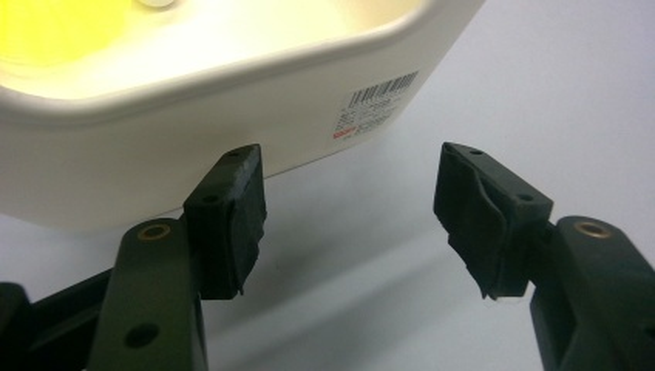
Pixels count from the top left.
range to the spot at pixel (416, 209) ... 16.2 cm
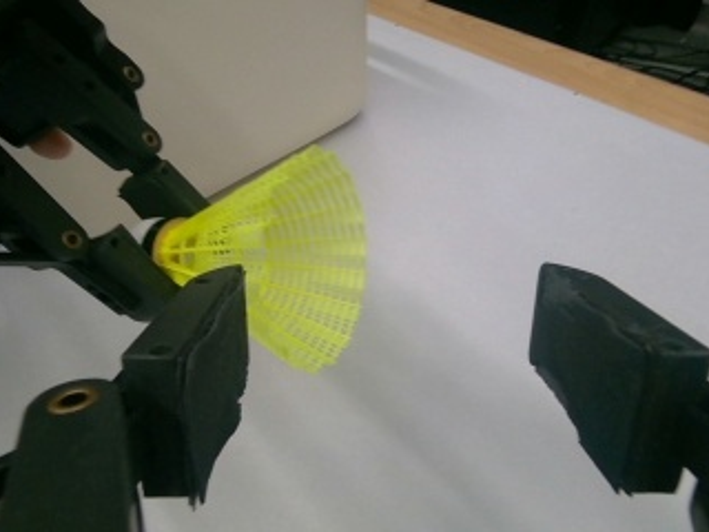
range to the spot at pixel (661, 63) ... 183.7 cm
